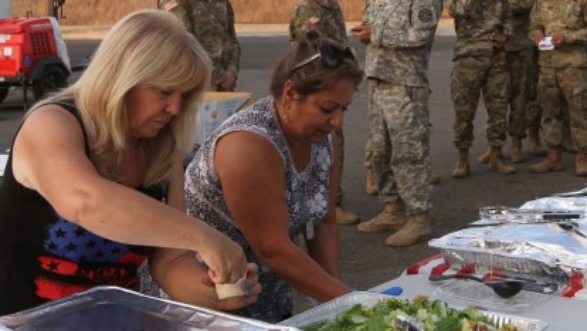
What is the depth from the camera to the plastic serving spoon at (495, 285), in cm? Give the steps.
Edge pixels: (429, 280), (523, 288)
True span across the view ≈ 24.4 cm
Apparent span = √((523 - 429)² + (288 - 280)²) = 94 px
Focal length ≈ 1040 px
Depth = focal length × true span / apparent span = 1040 × 24.4 / 94 = 270.0 cm
